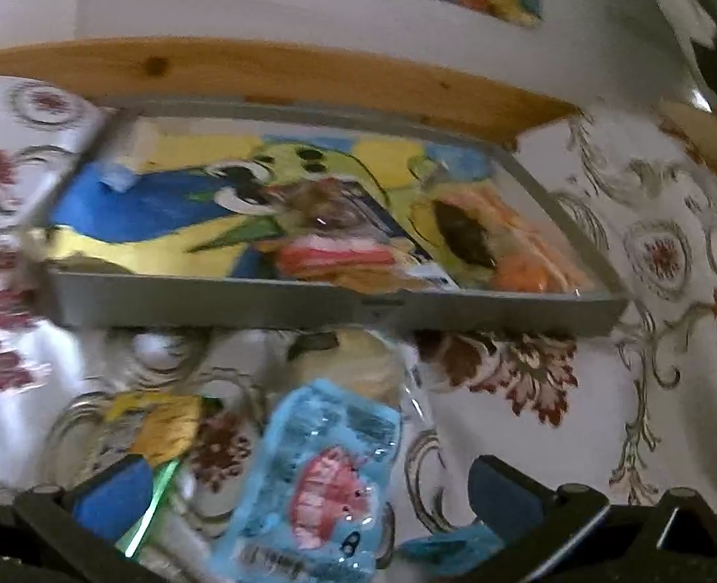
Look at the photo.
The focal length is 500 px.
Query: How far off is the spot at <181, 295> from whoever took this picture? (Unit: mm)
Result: 229
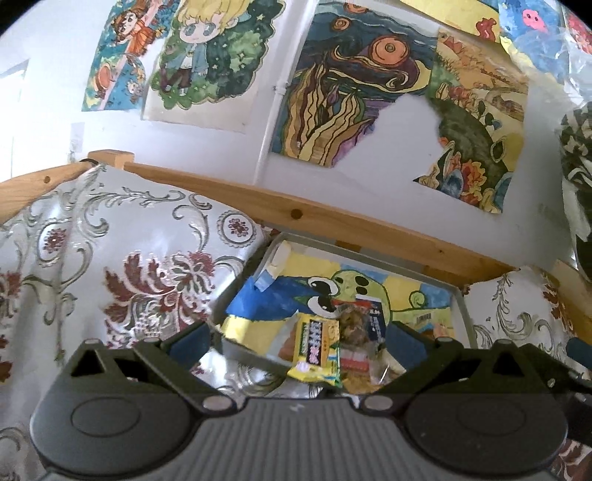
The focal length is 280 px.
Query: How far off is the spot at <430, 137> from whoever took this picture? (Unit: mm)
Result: 466
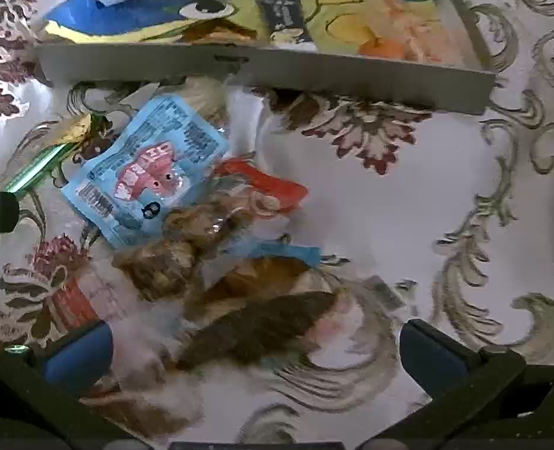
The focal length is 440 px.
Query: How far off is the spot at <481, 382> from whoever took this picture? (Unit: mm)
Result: 77
